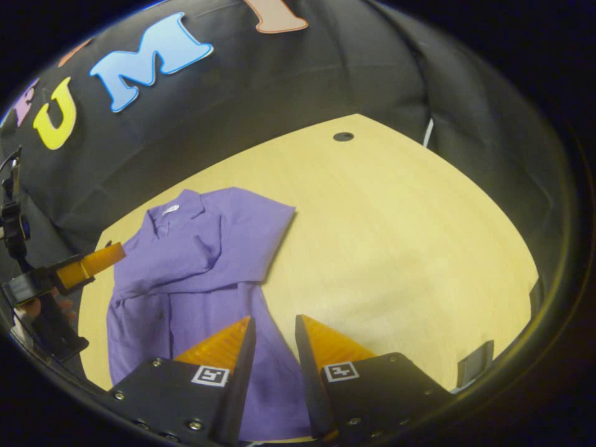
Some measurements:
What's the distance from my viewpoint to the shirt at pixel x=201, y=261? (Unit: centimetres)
about 27.6 centimetres
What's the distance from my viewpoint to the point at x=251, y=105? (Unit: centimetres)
about 46.8 centimetres
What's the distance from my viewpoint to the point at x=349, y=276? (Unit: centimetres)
about 23.9 centimetres
